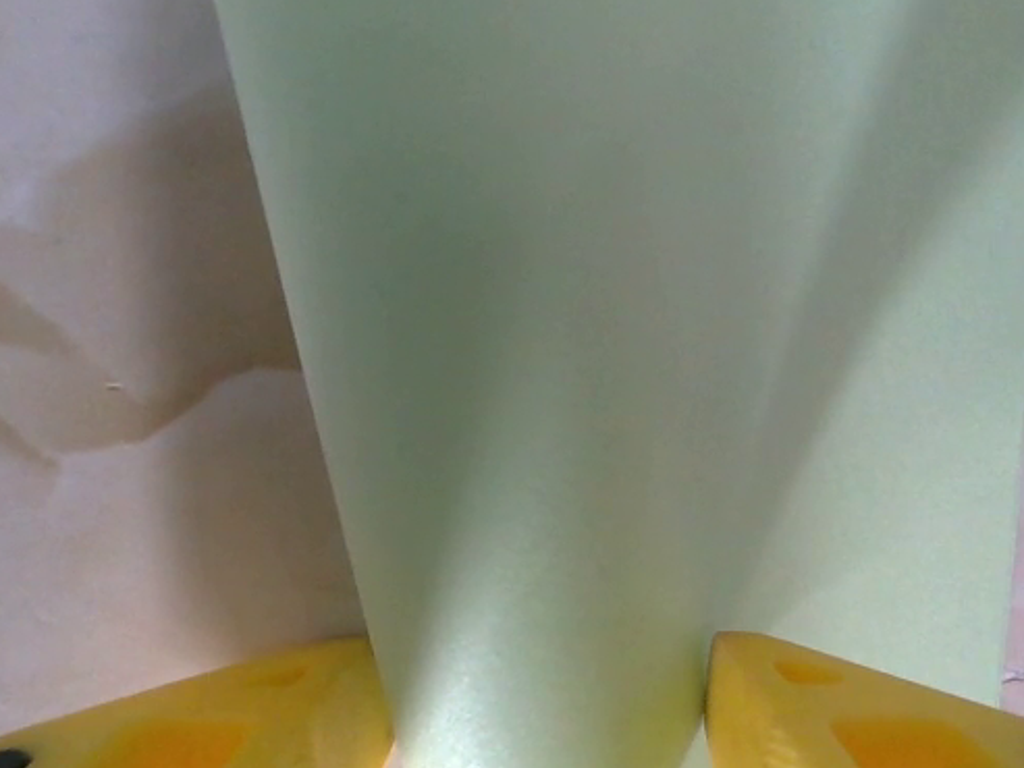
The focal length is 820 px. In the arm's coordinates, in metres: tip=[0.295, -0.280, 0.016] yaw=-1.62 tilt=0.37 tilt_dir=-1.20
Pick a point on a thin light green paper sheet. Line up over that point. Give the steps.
Thin light green paper sheet: pixel (651, 167)
Going straight down, the gripper lands at: (539, 670)
Gap right in the image ≈ 0.011 m
Gap up in the image ≈ 0.056 m
Image right, in the arm's axes = (cos(yaw), sin(yaw)) = (cos(-1.62), sin(-1.62)) = (-0.049, -0.999)
Image up, in the arm's axes = (-sin(yaw), cos(yaw)) = (0.999, -0.049)
Move = gap right × image right + gap up × image up = 0.011 × (-0.049, -0.999) + 0.056 × (0.999, -0.049) = (0.055, -0.014) m
Target = tip + move = (0.295, -0.280) + (0.055, -0.014) = (0.350, -0.294) m
Distance to move = √(0.055² + (-0.014)²) = 0.057 m
Lined up before moving (within 0.02 m)? 0.057 ≥ 0.02, so no
